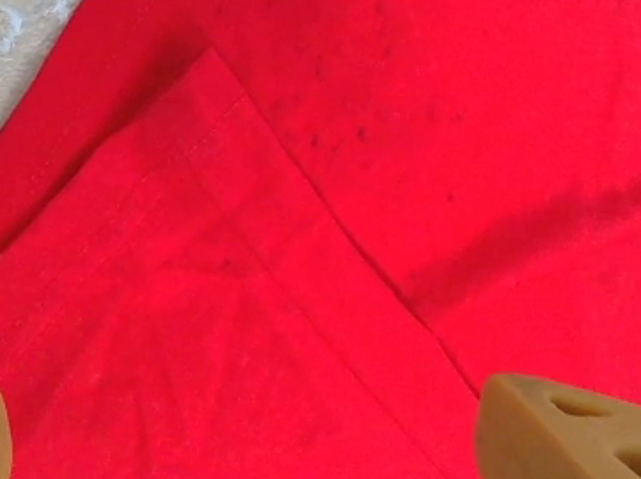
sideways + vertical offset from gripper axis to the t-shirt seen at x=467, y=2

right by 7.3 centimetres, up by 2.0 centimetres

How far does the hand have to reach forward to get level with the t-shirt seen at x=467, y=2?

14.8 centimetres

